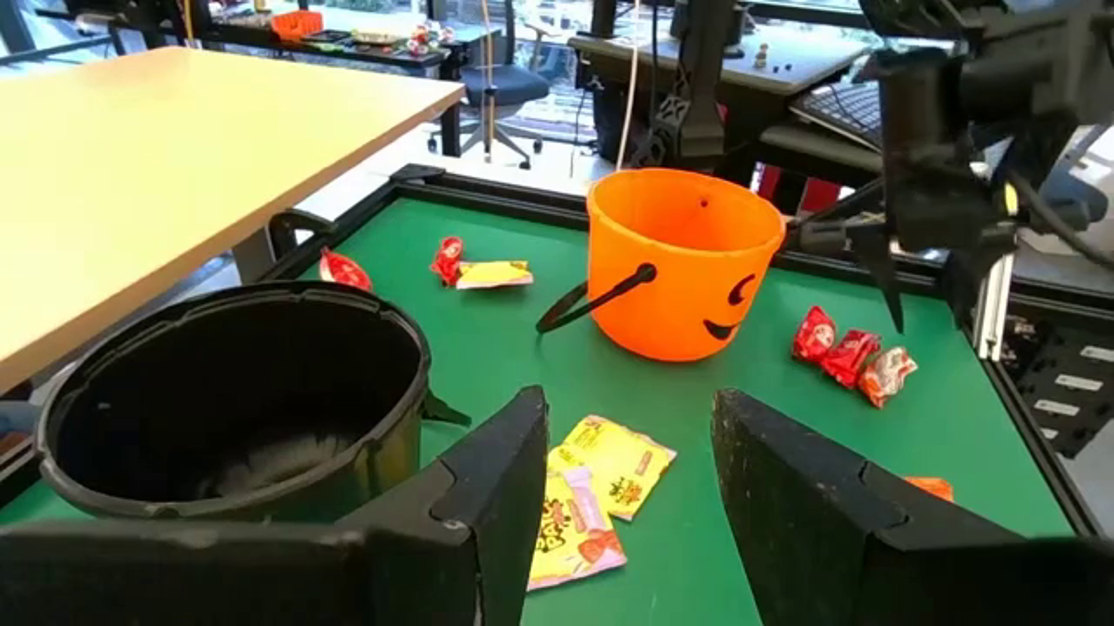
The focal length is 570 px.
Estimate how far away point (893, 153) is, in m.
0.397
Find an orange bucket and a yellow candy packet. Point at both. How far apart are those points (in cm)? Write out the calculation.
Orange bucket: pixel (718, 235), depth ~ 57.8 cm
Yellow candy packet: pixel (629, 459), depth ~ 42.9 cm
Offset across the image ~ 22.2 cm
Depth offset = 57.8 - 42.9 = 14.9 cm
Distance = sqrt(offset across the image**2 + depth offset**2) = sqrt(22.2**2 + 14.9**2) = 26.7 cm
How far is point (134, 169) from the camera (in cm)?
73.3
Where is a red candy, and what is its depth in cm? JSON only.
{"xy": [845, 359], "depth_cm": 52.4}
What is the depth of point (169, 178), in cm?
72.1
